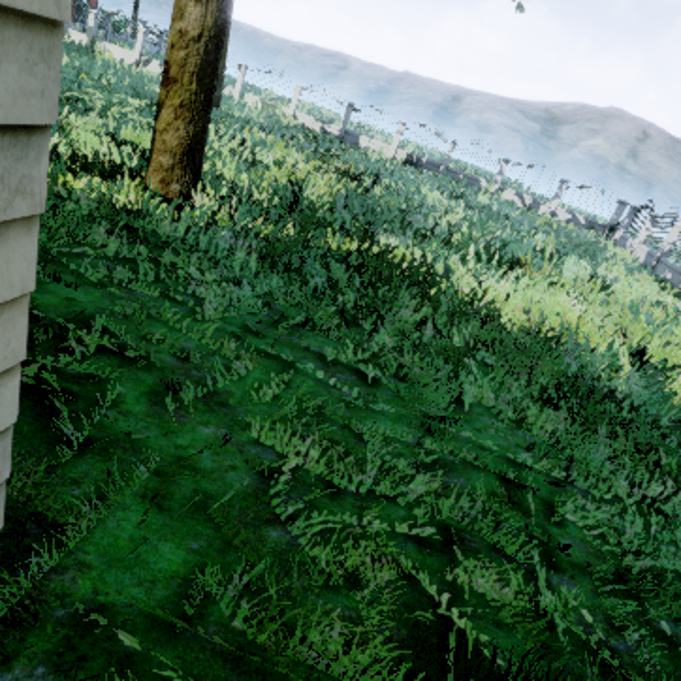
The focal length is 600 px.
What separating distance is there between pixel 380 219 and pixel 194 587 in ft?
38.7

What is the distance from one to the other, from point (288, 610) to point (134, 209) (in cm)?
780

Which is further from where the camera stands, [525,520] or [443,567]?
[525,520]

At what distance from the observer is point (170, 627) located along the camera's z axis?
3036 mm

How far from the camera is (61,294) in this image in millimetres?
6134

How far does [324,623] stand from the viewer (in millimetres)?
3234

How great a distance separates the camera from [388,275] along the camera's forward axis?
10.00 metres

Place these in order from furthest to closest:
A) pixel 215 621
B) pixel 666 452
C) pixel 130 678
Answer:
pixel 666 452
pixel 215 621
pixel 130 678

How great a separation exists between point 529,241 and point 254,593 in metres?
17.8

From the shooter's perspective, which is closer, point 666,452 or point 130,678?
point 130,678

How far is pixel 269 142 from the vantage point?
23367mm

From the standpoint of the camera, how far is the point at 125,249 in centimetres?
784

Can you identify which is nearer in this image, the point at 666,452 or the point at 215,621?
the point at 215,621

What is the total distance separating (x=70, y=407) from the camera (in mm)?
4442

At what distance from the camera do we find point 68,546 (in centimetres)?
325

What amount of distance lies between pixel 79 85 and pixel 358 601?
23.1 meters

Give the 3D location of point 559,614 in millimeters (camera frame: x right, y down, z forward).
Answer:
(1434, 1828, 4045)

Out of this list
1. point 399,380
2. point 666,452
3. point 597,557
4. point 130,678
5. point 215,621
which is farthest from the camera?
point 666,452

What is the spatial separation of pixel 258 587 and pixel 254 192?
10381 millimetres

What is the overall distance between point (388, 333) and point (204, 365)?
10.4 feet

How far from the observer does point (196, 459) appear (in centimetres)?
444

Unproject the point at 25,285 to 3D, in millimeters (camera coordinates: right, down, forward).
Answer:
(-961, -167, 1751)

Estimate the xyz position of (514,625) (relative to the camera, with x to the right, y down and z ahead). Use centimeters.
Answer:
(117, 195, 411)
